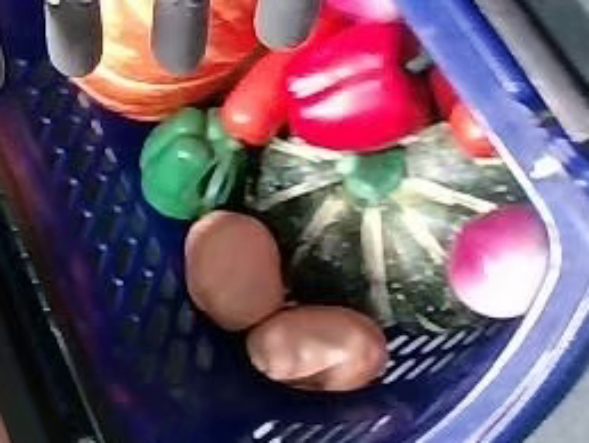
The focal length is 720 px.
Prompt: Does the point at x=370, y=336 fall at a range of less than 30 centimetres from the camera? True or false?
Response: false

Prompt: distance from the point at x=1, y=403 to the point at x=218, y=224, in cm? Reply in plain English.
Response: approx 20.2 centimetres

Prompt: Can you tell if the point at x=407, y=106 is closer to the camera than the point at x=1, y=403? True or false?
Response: false

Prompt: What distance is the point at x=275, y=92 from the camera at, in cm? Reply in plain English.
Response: Close to 48.1 centimetres.

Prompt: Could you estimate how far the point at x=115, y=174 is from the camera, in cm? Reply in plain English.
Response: Close to 52.8 centimetres.

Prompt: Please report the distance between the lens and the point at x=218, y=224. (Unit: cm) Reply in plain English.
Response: Depth: 51.1 centimetres.

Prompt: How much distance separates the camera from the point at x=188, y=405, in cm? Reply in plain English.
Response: Roughly 46.6 centimetres.

